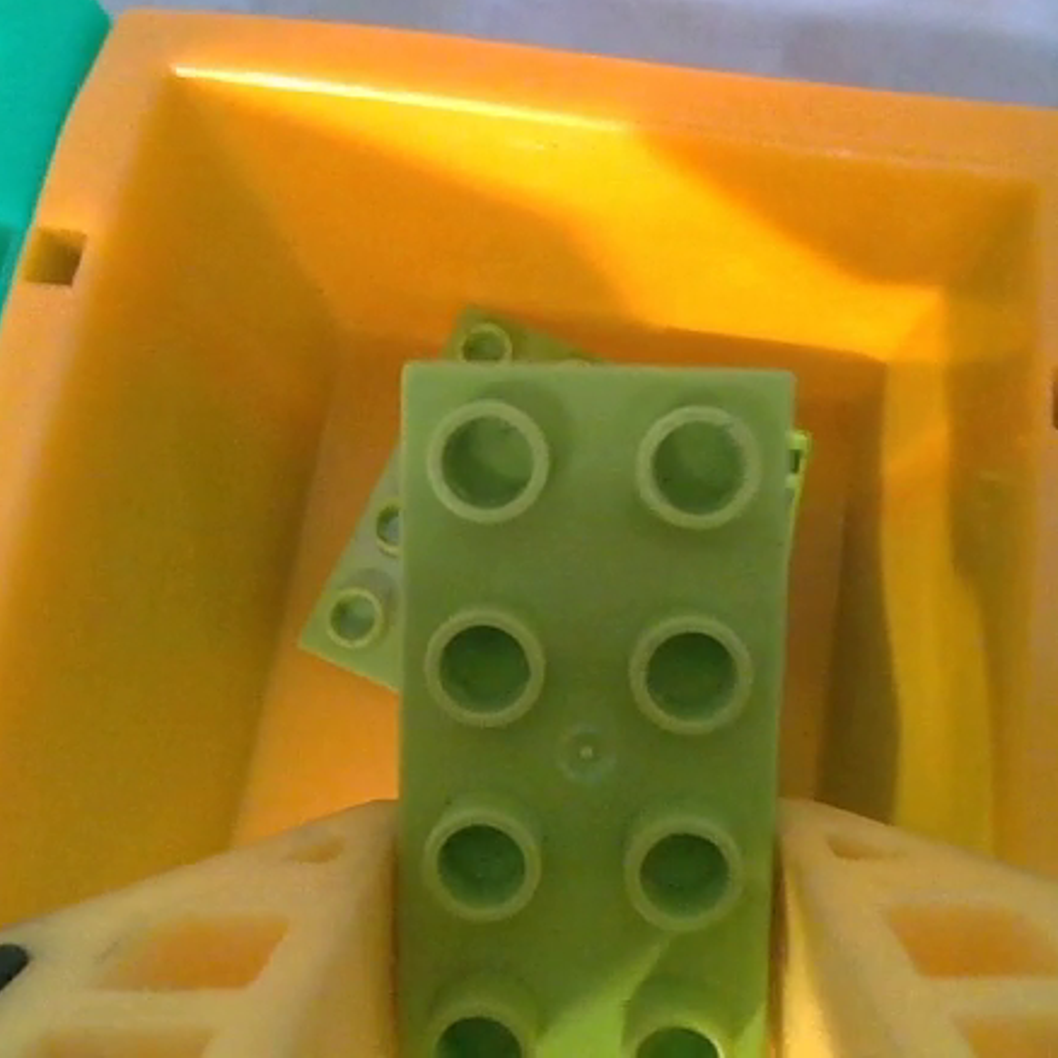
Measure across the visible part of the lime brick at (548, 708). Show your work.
True span ~ 3.2 cm
Endpoints: (402, 708), (781, 708)
Span in pixels = 781 - 402 = 379 px
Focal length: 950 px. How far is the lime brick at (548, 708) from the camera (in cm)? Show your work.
Distance = focal length * true span / span in pixels = 950 * 3.2 / 379 = 8.0 cm
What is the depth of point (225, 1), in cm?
20.3
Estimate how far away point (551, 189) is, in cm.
12.2
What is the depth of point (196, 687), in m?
0.140
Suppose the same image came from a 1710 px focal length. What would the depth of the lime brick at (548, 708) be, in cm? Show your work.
Distance = focal length * true span / span in pixels = 1710 * 3.2 / 379 = 14.4 cm
